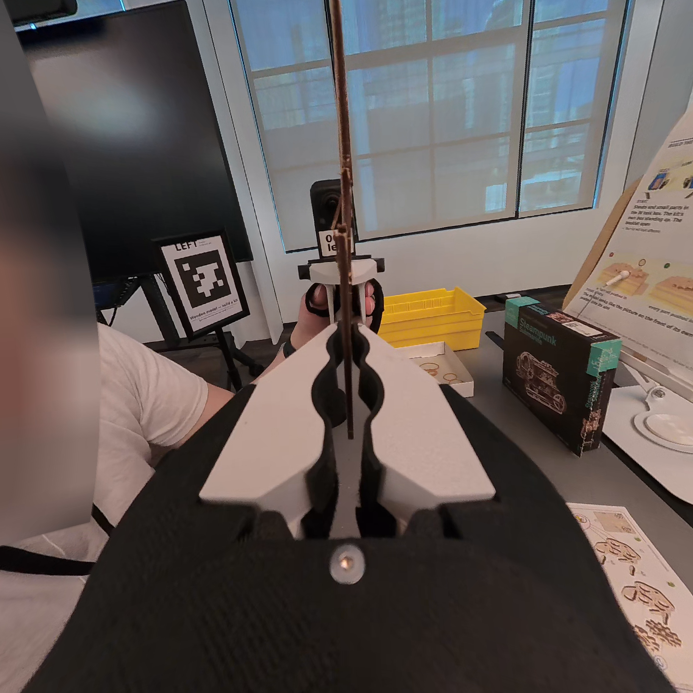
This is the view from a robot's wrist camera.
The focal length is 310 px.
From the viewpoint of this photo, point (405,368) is 10.2 centimetres away.
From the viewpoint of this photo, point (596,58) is 245.2 centimetres away.
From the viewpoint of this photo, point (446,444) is 7.5 centimetres away.
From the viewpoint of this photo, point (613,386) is 53.3 centimetres away.
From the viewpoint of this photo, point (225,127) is 250.8 centimetres away.
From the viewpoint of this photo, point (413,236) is 293.6 centimetres away.
